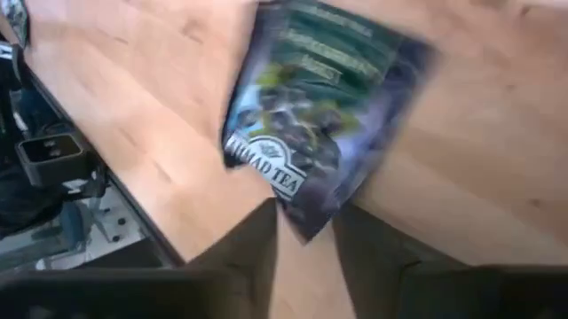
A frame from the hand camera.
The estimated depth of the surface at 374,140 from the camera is 9.0 centimetres.
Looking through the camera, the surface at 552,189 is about 6.8 centimetres away.
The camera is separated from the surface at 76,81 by 28.3 centimetres.
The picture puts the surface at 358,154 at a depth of 9.1 centimetres.
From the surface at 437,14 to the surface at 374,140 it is 3.8 centimetres.
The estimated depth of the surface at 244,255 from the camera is 6.2 centimetres.
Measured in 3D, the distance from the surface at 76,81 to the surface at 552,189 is 35.4 centimetres.
